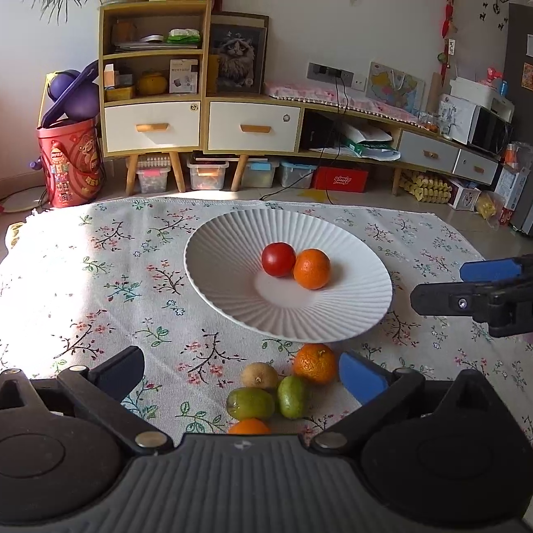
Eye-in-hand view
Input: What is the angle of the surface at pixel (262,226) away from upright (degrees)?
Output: roughly 63°
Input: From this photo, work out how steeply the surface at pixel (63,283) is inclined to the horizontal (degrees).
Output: roughly 0°
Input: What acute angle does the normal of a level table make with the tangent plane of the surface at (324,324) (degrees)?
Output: roughly 62°
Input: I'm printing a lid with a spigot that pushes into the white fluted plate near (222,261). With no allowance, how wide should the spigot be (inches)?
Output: roughly 8 in
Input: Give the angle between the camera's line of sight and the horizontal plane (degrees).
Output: roughly 36°
